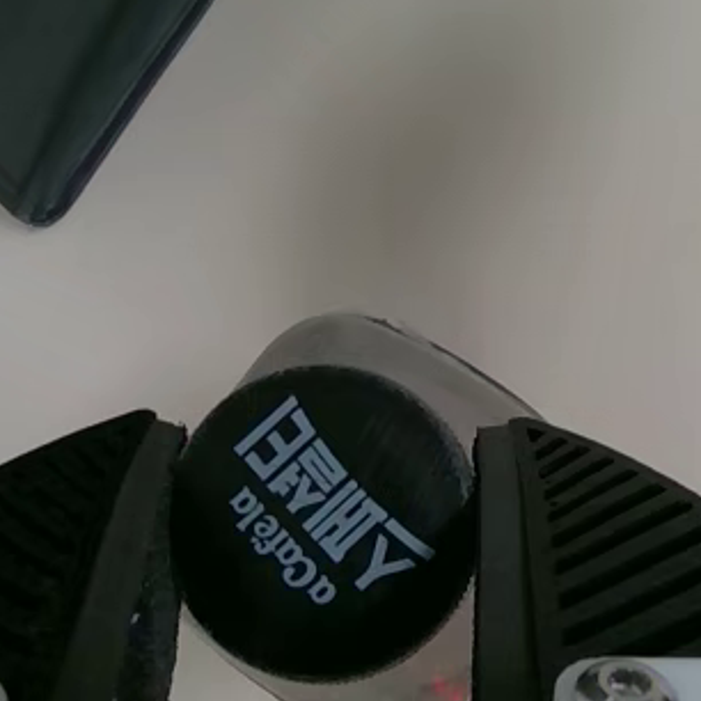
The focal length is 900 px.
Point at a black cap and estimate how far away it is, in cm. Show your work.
Position in the image: (319, 521)
Opposite edges: (323, 367), (323, 679)
Span in pixels = 679 - 367 = 312 px
Actual span: about 3.9 cm
Depth = focal length * actual span / span in pixels = 900 * 3.9 / 312 = 11.2 cm
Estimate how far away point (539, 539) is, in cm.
9.7
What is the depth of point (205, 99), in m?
0.342
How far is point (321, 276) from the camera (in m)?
0.316
